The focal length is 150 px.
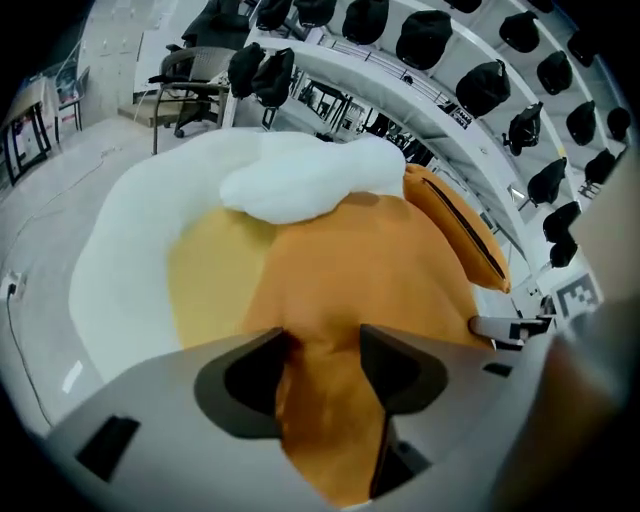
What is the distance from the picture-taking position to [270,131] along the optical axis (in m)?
0.70

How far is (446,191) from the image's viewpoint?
208mm

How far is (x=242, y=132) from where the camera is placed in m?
0.31

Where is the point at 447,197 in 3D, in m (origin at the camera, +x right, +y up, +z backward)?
(0.219, 0.098, -0.204)

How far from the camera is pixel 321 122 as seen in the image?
0.79 meters

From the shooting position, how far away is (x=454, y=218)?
222mm

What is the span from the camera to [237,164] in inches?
10.69

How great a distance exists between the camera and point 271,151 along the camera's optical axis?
14.02 inches

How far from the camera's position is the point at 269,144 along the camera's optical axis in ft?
1.18

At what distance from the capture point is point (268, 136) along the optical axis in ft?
1.19
